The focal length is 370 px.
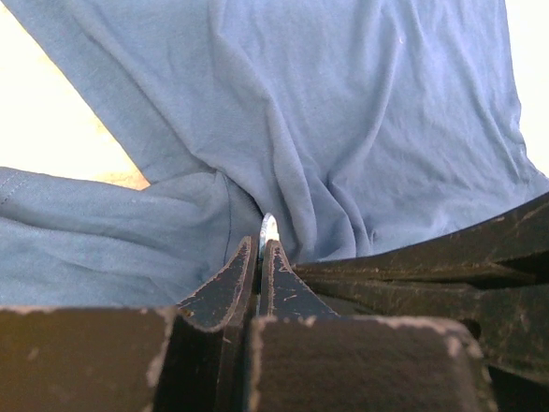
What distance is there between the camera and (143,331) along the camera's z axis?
0.109ft

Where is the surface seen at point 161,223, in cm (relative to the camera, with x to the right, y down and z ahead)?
(-6.3, 1.0, 20.6)

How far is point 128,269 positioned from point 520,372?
0.576 feet

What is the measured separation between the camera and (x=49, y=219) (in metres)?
0.188

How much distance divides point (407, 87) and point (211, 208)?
204 millimetres

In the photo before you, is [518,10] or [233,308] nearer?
[233,308]

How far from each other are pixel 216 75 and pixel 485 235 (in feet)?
0.619

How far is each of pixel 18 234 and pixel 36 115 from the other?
69 mm

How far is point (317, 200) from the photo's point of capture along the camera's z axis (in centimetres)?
23.9

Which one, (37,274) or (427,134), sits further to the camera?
(427,134)

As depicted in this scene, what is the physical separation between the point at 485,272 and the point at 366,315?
0.134ft

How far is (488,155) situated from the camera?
0.354 meters

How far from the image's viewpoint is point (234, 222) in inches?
8.63

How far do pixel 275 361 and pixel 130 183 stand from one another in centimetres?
20.8

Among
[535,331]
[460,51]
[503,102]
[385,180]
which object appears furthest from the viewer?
[503,102]

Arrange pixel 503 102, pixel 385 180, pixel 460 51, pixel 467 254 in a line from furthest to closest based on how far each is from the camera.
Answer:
pixel 503 102 → pixel 460 51 → pixel 385 180 → pixel 467 254

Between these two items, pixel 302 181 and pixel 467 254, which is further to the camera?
pixel 302 181

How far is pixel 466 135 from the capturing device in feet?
1.118

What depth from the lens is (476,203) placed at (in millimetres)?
343

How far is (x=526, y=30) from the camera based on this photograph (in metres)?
0.389

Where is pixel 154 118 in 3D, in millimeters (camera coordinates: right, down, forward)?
(-72, -53, 221)

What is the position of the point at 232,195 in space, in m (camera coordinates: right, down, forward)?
(-0.025, -0.006, 0.217)

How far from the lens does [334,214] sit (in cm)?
23.7
